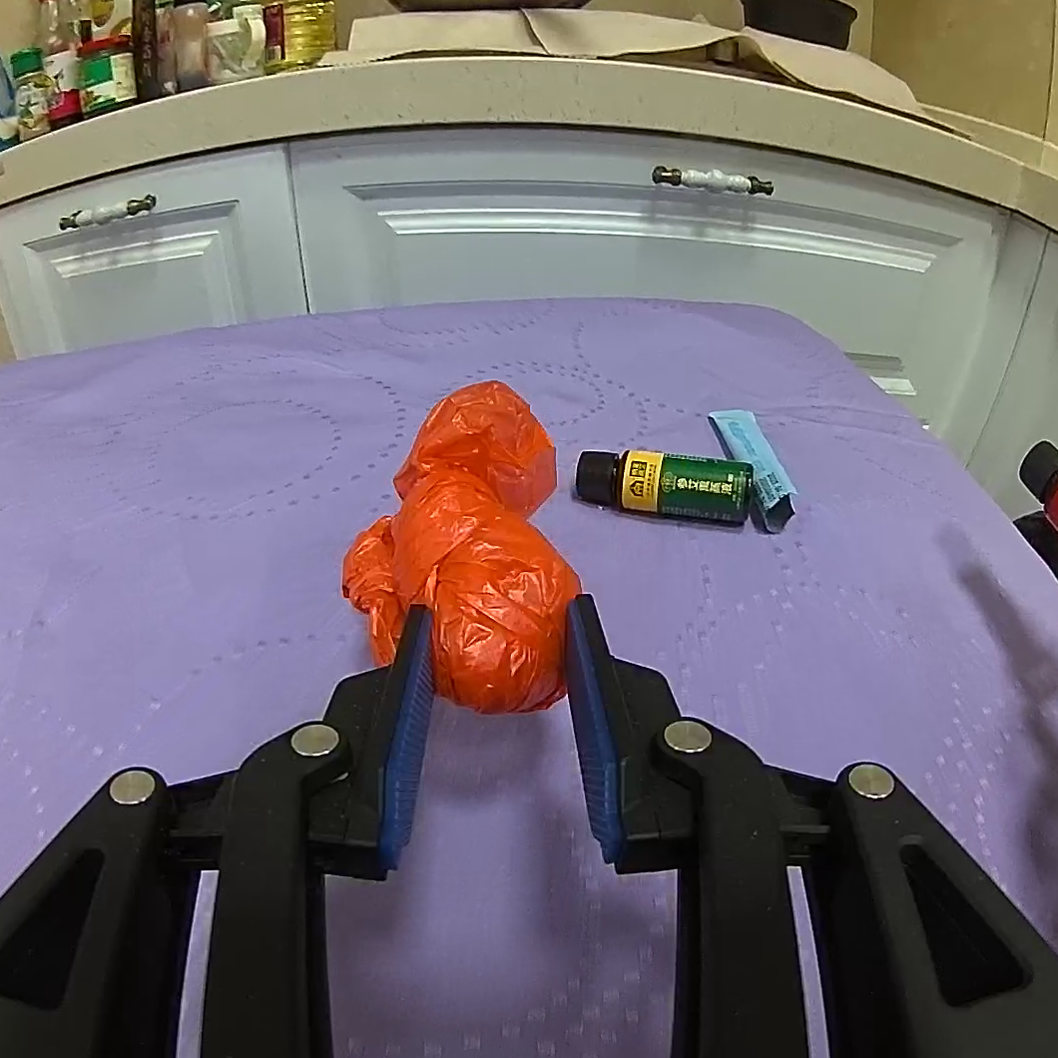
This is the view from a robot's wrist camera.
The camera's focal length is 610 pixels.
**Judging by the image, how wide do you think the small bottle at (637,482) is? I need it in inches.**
About 0.9 inches.

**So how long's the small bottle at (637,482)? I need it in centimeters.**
About 6.8 centimeters.

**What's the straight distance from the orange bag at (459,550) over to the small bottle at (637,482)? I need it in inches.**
About 4.9 inches.

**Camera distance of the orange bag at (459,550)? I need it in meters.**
About 0.123 meters.

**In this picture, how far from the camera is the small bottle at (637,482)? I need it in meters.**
About 0.230 meters.

